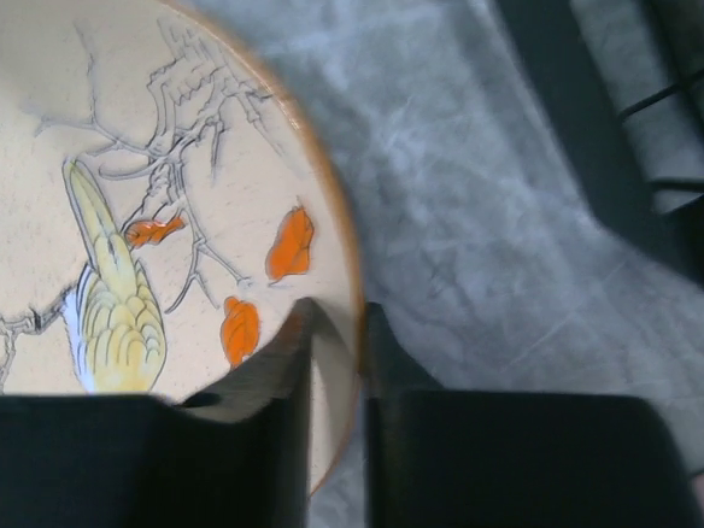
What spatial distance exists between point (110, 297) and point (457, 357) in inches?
5.04

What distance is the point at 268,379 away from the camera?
0.085 meters

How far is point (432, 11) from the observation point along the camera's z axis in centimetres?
14.2

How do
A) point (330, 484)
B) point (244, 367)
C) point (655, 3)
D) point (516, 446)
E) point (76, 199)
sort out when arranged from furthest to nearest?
point (330, 484) → point (76, 199) → point (655, 3) → point (244, 367) → point (516, 446)

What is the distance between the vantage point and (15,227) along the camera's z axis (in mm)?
166

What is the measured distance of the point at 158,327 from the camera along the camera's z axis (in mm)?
169

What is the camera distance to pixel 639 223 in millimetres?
101

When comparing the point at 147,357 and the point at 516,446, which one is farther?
the point at 147,357

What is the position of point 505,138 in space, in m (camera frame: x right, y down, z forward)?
(0.050, -0.041, 0.152)

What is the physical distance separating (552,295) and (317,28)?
12.1cm

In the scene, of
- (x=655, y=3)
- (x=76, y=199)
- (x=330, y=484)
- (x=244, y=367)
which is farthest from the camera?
(x=330, y=484)

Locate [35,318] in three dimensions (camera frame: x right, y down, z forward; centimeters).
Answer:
(-11.5, 2.0, 17.4)

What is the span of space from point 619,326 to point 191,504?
16.7 centimetres

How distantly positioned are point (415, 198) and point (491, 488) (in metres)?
0.137

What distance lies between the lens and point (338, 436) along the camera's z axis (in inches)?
6.87

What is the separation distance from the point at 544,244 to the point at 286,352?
10.5 centimetres

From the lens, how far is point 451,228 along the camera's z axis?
0.536ft

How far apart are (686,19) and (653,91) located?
0.021m

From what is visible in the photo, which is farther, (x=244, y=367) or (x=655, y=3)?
(x=655, y=3)

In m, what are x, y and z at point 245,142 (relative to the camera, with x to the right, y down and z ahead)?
(-0.034, -0.038, 0.150)

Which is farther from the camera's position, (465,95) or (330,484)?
(330,484)

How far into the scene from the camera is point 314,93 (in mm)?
153

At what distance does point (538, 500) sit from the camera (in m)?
0.029
